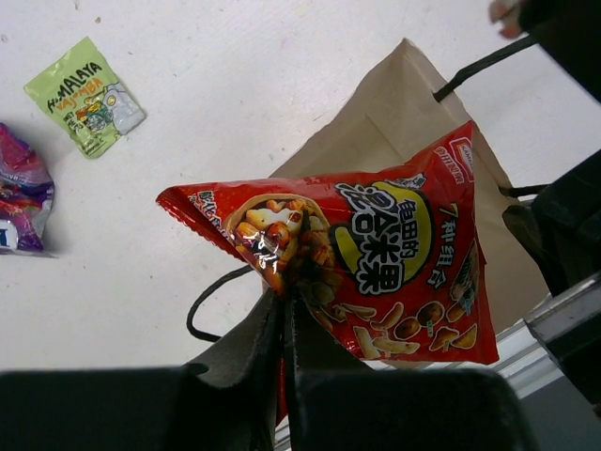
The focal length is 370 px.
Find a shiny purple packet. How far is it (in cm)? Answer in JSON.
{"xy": [25, 182], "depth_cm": 38.3}
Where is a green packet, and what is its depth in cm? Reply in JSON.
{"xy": [78, 91], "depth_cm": 39.0}
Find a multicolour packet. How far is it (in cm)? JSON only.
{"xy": [378, 249], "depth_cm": 13.0}
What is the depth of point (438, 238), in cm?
13.7
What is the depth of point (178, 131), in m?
0.39
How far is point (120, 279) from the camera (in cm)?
42.5
